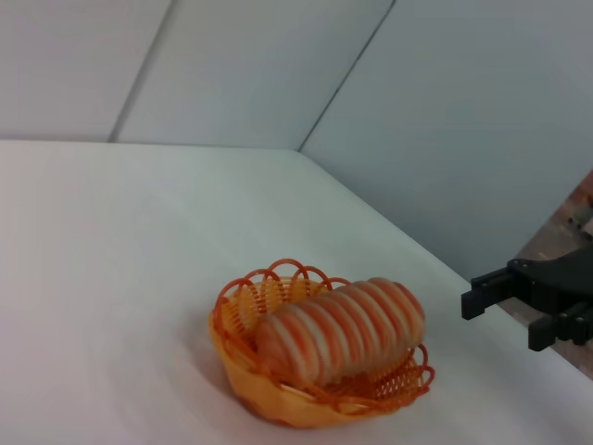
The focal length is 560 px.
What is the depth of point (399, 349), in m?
0.401
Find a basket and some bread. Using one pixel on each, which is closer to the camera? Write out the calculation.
Basket: pixel (336, 410), depth ≈ 33.3 cm
Bread: pixel (353, 329), depth ≈ 37.4 cm
Compare the depths: 33.3 < 37.4
Answer: basket
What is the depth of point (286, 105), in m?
0.799
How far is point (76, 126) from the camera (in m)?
0.523
